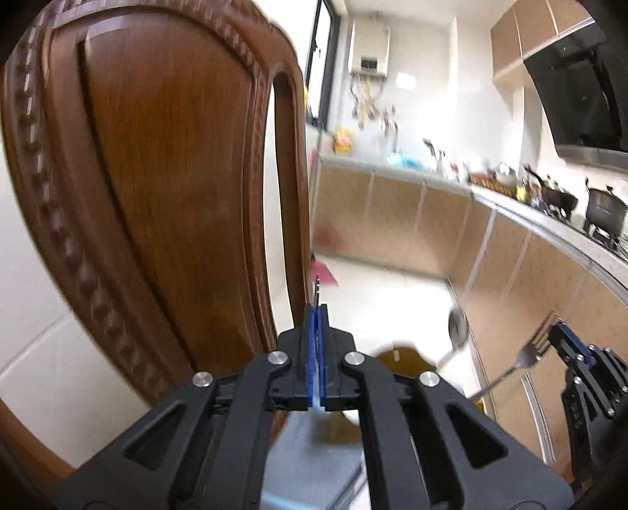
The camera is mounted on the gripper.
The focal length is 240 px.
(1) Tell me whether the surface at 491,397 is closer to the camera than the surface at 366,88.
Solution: Yes
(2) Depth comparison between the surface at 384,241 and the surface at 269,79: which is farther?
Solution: Probably the surface at 384,241.
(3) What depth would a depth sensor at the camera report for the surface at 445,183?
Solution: Estimated at 4.9 ft.
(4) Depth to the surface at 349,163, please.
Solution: It's about 5.4 ft away.
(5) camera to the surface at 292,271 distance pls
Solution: That's 1.2 ft.
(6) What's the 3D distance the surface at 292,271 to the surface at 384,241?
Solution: About 5.1 ft apart.
